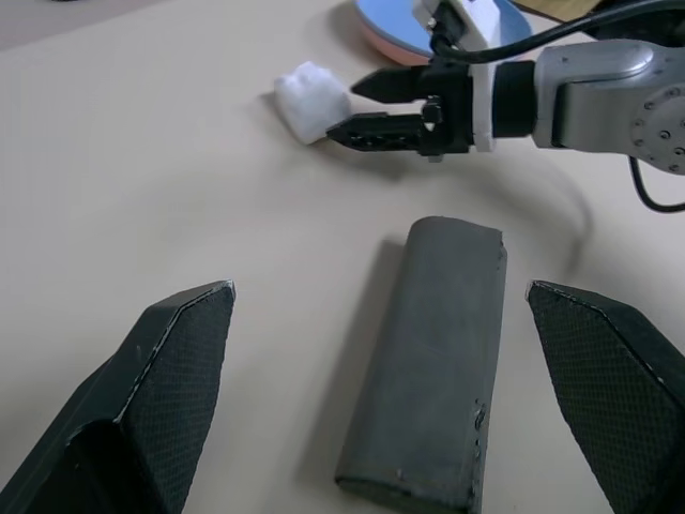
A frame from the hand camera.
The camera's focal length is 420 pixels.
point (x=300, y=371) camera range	21.7 cm
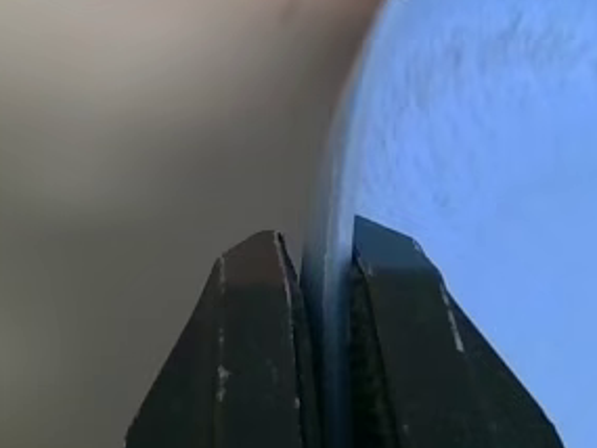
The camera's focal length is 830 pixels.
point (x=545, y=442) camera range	6.7 cm
